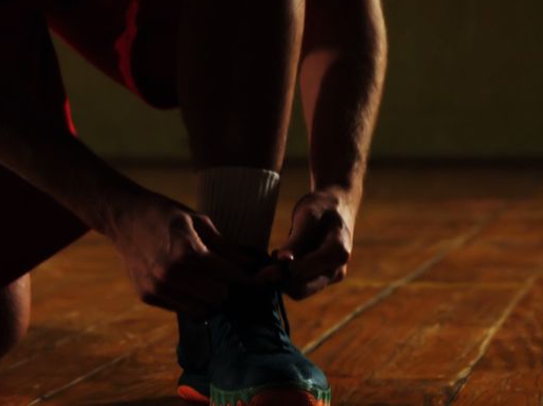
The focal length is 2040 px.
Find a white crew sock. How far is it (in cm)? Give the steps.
Position in the image: (239, 203)
Edge pixels: (206, 169), (270, 236)
Span in the image = sqrt((270 - 206)^2 + (236 - 169)^2) = 93 px
Physical span ≈ 9.0 cm
Depth = focal length * physical span / span in the image = 2040 * 9.0 / 93 = 197.4 cm
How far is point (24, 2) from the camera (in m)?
2.370
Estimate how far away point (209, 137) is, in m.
2.025
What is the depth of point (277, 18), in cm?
204.8
